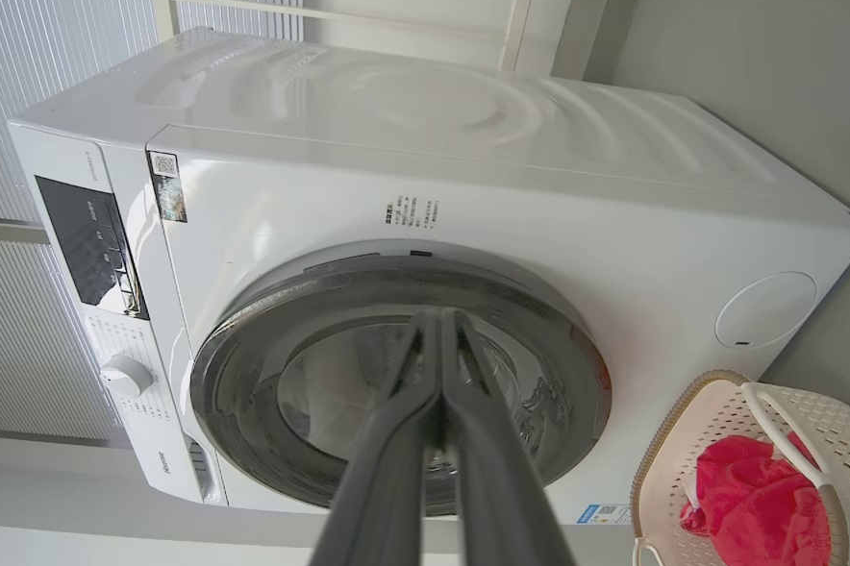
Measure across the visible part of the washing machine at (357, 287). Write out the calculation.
Real size ≈ 73.0 cm
Edge pixels: (51, 245), (785, 346)
Size in pixels = √((785 − 51)² + (346 − 245)²) = 741 px
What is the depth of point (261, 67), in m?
0.566
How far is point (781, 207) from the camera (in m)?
0.423
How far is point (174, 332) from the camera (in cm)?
46.2
